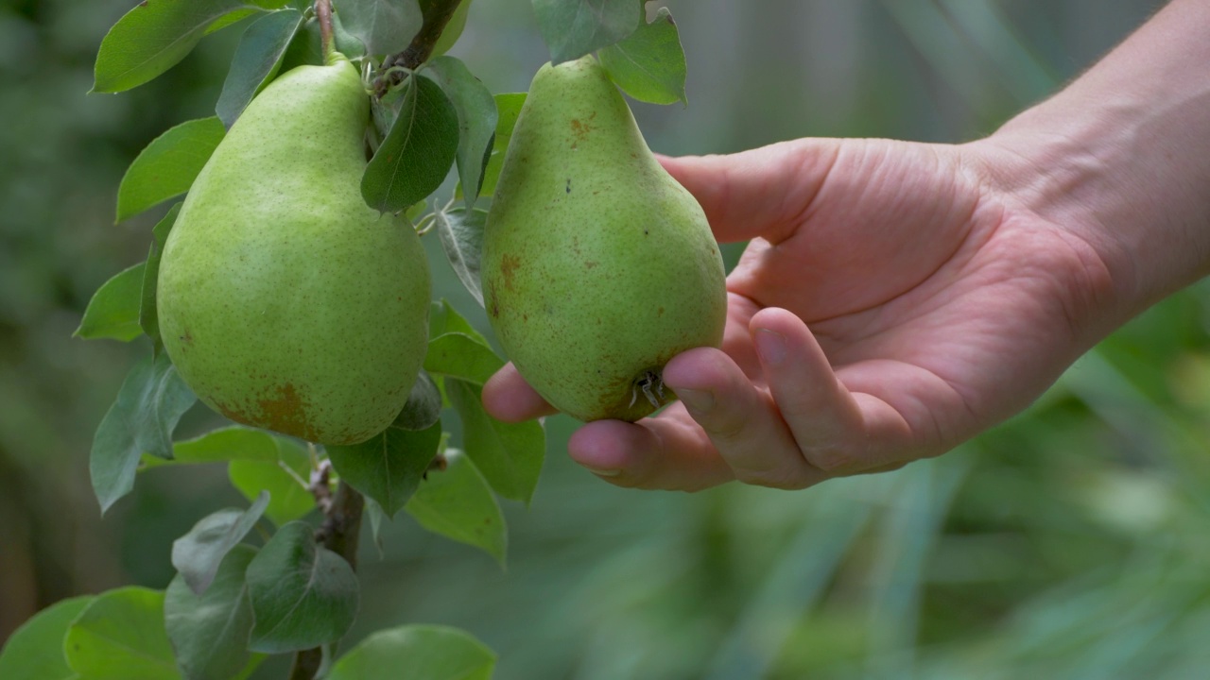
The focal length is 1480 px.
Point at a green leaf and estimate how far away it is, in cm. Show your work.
Location: (416, 656)
Opposite edges: (337, 659), (493, 654)
Size in the image = √((493 - 337)² + (659 - 654)²) = 156 px
True size ≈ 5.1 cm
Depth = focal length · true size / size in the image = 1480 · 5.1 / 156 = 48.4 cm
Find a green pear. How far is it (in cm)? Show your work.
Location: (294, 271)
Opposite edges: (284, 76), (305, 438)
Size in the image = √((305 - 284)² + (438 - 76)²) = 363 px
True size ≈ 9.3 cm
Depth = focal length · true size / size in the image = 1480 · 9.3 / 363 = 37.9 cm
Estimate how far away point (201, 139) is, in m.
0.433
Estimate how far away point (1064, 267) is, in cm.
55.1
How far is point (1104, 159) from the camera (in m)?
0.590
